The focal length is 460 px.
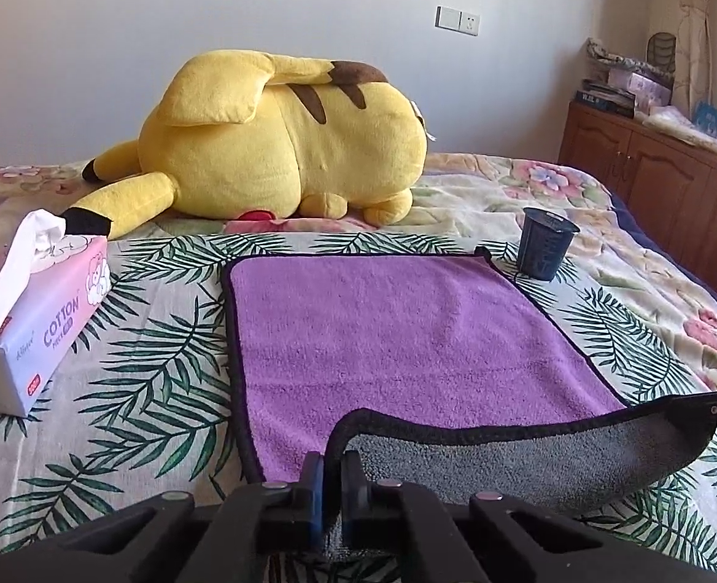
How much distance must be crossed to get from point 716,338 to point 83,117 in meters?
1.726

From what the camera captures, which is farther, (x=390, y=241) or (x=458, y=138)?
(x=458, y=138)

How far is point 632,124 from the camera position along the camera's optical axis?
1.356 m

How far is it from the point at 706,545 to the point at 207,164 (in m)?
0.572

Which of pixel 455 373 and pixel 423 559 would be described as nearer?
pixel 423 559

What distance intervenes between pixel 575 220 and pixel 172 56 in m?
1.263

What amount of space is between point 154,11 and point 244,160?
1.120 m

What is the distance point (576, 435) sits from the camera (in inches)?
8.05

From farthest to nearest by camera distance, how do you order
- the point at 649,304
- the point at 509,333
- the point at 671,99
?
the point at 671,99, the point at 649,304, the point at 509,333

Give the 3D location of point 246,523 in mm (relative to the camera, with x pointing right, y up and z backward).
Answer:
(-21, -43, -76)

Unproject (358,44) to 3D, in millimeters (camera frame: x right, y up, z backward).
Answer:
(10, 845, -1395)

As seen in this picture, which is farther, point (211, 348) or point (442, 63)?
point (442, 63)

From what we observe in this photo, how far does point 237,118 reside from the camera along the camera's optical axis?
1.571ft

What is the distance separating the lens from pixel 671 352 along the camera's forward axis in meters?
0.390

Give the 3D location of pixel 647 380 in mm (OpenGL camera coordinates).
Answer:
(257, -69, -341)

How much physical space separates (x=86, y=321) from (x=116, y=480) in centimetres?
15.4

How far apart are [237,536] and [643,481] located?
22.2 cm

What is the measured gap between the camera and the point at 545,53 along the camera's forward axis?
1537 mm

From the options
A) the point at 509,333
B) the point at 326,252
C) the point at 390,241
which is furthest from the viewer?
the point at 390,241

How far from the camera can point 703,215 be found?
1105 mm

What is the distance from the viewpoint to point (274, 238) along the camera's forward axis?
0.460m

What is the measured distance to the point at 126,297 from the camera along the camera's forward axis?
1.091 ft

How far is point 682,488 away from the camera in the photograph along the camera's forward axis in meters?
0.227
